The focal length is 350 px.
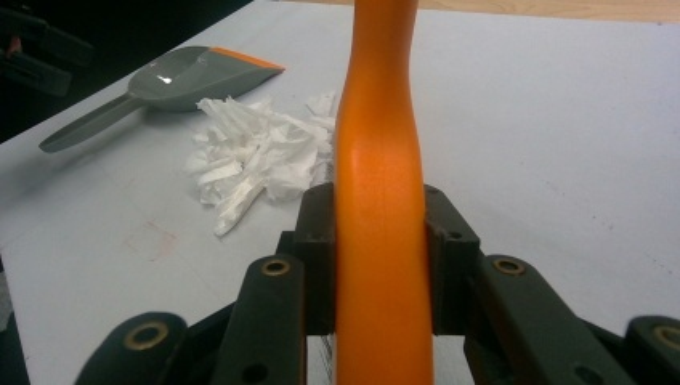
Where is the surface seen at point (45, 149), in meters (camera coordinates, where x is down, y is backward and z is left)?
(-0.048, -0.395, 0.335)

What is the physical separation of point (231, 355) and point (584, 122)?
0.906 ft

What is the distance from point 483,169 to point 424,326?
18.3cm

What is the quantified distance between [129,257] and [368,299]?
251 mm

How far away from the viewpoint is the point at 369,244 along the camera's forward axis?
0.081m

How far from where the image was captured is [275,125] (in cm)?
28.0

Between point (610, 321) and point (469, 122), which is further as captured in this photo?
point (469, 122)

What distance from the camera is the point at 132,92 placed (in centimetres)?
42.7

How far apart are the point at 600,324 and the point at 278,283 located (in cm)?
16.4

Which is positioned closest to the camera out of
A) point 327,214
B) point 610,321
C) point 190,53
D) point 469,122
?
point 327,214

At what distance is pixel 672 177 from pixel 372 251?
21.7 cm

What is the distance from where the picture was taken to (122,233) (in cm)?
28.3

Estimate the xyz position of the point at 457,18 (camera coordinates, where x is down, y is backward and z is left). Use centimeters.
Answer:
(-19.5, -38.9, -13.3)

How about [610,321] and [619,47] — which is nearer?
[610,321]

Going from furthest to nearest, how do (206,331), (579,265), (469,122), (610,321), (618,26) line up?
1. (618,26)
2. (469,122)
3. (579,265)
4. (610,321)
5. (206,331)

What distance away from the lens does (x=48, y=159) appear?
40.2cm

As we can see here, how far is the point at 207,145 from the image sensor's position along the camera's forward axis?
0.991 feet

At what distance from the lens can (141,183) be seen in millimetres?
325

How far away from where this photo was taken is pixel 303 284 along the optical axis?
6.6 centimetres

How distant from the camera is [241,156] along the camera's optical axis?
28.4 centimetres

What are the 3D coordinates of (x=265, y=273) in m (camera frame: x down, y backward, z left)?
(0.016, -0.068, 0.014)

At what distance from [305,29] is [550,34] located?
0.298m

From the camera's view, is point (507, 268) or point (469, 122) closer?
point (507, 268)
